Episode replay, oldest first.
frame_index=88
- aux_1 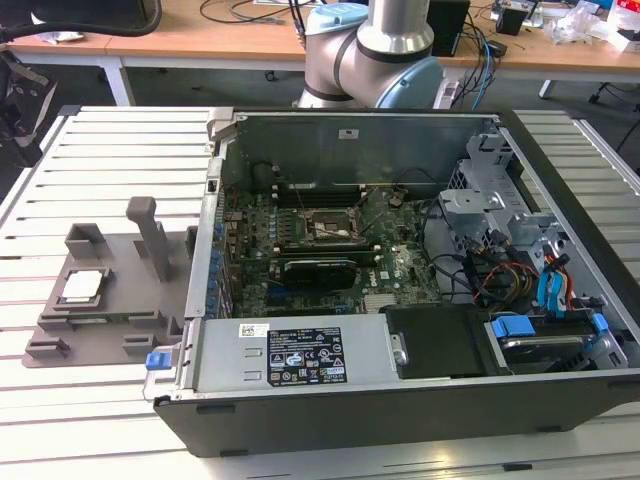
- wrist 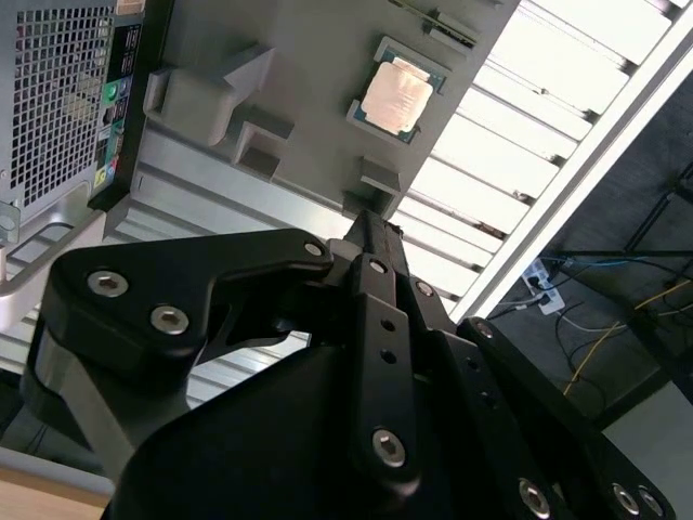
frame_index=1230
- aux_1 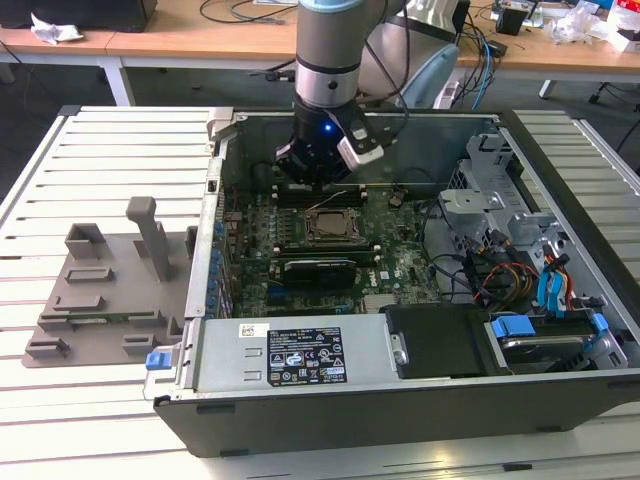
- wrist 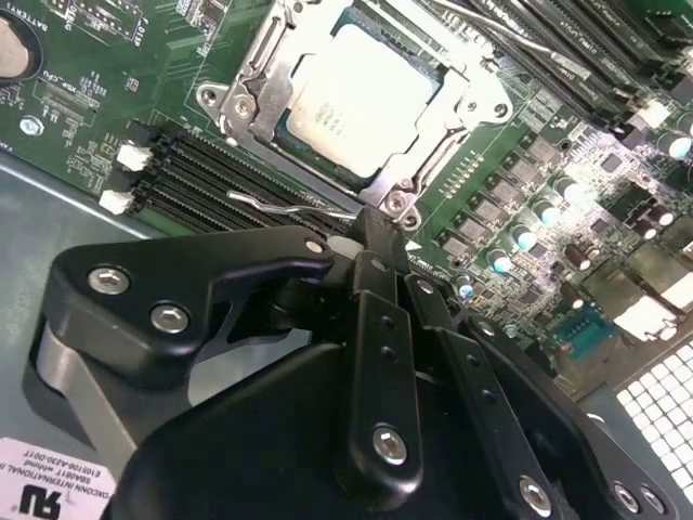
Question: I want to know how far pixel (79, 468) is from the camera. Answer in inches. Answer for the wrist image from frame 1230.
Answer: Depth: 4.2 in.

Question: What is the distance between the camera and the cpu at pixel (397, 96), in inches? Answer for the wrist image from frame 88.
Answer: It's about 12.3 in away.

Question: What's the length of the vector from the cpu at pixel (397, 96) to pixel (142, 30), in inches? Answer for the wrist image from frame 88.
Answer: 7.4 in or so.

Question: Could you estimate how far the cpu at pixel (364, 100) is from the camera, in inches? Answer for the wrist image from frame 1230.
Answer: Its depth is about 6.0 in.

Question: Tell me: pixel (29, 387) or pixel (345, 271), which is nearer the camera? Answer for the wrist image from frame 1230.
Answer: Pixel (29, 387) is closer.

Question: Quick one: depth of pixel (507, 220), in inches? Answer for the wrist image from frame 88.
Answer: 15.1 in or so.

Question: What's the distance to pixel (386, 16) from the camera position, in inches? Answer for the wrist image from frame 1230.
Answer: Approximately 5.7 in.

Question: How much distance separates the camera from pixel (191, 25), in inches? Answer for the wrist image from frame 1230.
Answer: 5.8 in, roughly.

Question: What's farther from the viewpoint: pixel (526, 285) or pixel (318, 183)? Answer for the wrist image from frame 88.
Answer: Pixel (526, 285) is farther.

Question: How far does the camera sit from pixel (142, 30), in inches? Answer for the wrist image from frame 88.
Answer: About 11.8 in from the camera.

